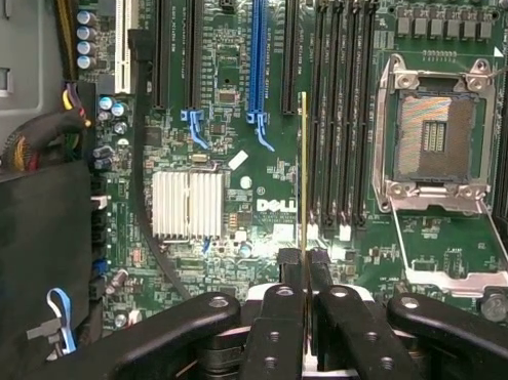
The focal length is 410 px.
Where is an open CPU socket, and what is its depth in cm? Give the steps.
Position in the image: (433, 135)
Opposite edges: (427, 71), (451, 293)
Apparent size = sqrt((451 - 427)^2 + (293 - 71)^2) = 223 px
Real size: about 13.3 cm
Depth = focal length * real size / apparent size = 410 * 13.3 / 223 = 24.5 cm
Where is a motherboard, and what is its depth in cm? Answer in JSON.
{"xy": [227, 61], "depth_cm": 25.8}
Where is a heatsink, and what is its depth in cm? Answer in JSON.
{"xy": [187, 200], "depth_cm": 25.9}
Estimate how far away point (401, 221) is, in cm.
26.9
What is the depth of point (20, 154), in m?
0.192
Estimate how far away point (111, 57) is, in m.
0.256
